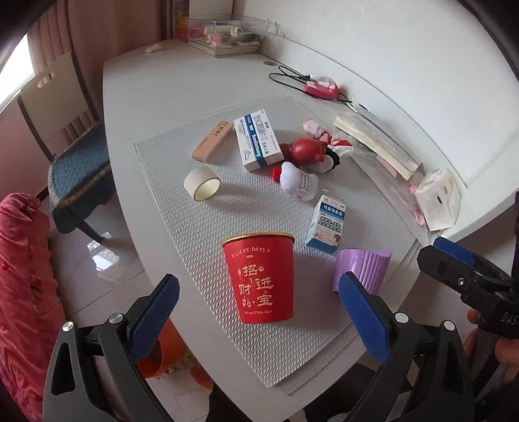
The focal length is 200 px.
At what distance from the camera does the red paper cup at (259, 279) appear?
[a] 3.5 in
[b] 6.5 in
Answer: [b] 6.5 in
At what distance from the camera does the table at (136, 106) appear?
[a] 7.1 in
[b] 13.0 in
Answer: [b] 13.0 in
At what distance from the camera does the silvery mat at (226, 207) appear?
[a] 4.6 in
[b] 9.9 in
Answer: [b] 9.9 in
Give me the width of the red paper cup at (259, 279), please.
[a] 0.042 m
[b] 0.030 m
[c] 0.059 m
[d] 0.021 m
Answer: [c] 0.059 m
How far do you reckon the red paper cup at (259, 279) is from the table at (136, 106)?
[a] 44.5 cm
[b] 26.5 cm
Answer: [a] 44.5 cm
